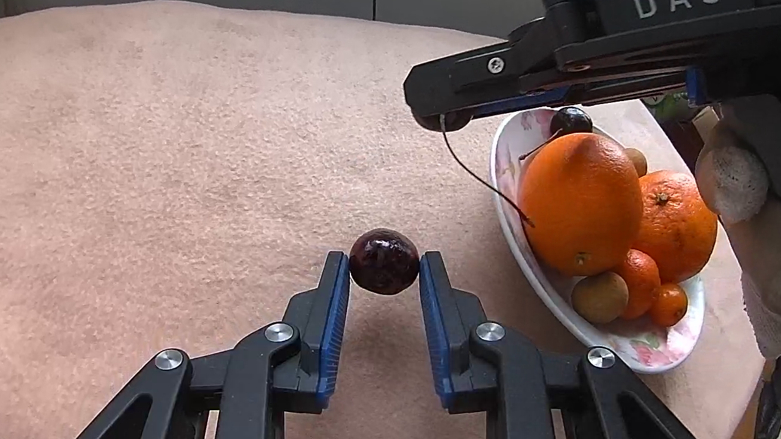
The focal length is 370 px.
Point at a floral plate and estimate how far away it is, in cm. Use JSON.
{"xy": [655, 354], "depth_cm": 12.7}
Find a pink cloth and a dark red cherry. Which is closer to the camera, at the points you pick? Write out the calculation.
Pink cloth: at (123, 160), depth ≈ 14.0 cm
Dark red cherry: at (383, 262), depth ≈ 11.8 cm
Compare the depths: 11.8 < 14.0
Closer: dark red cherry
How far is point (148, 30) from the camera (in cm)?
19.8
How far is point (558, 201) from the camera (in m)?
0.145
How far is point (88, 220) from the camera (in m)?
0.117
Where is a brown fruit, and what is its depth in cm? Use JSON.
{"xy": [600, 298], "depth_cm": 13.8}
